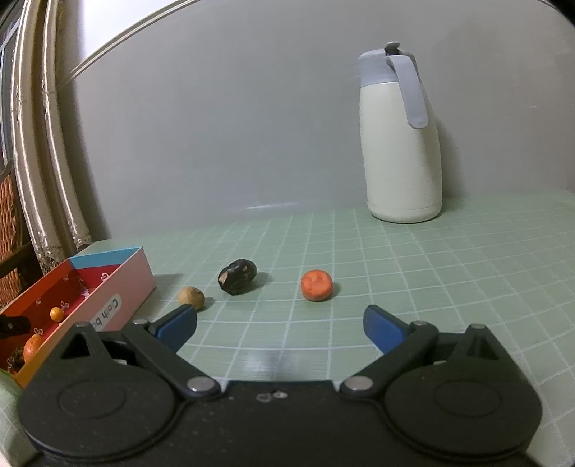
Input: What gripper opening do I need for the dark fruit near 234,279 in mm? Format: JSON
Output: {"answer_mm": 32}
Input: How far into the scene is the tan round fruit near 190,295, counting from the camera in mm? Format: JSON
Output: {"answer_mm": 259}
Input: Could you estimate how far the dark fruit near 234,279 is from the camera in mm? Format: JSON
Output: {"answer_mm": 275}
